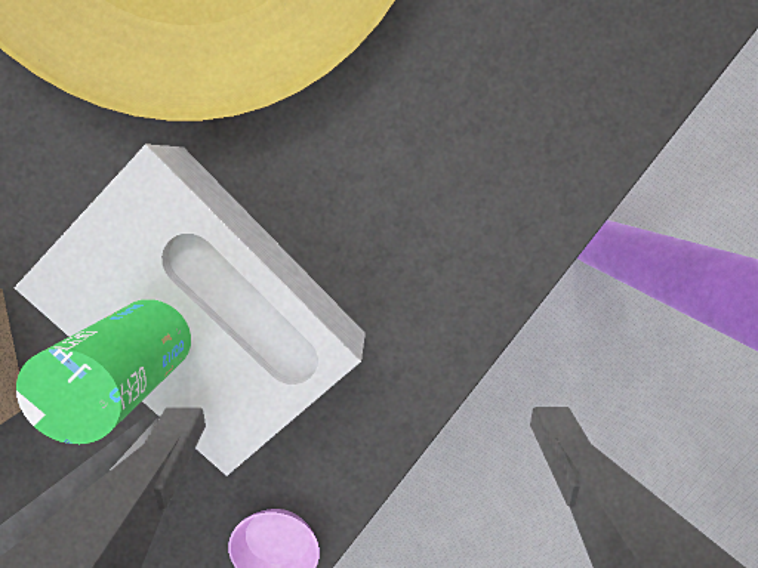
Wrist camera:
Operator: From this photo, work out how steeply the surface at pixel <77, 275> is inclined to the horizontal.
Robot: 0 degrees.
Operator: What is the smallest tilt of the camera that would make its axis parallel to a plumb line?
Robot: 14 degrees.
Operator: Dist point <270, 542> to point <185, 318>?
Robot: 17.6 cm.
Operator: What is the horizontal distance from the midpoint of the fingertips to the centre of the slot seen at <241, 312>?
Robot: 6.8 cm.
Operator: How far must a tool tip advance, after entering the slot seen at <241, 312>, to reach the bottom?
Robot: 0.8 cm.
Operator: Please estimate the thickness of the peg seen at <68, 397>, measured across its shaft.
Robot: 3.9 cm.
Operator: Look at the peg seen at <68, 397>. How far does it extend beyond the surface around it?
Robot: 6.5 cm.
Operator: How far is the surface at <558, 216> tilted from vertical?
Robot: 90 degrees.
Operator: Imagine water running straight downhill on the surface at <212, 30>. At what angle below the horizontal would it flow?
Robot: 15 degrees.
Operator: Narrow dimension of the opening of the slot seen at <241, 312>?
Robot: 2.8 cm.
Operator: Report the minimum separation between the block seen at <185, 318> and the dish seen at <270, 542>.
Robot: 4.8 cm.
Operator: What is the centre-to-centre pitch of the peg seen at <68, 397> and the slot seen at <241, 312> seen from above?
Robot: 4.8 cm.
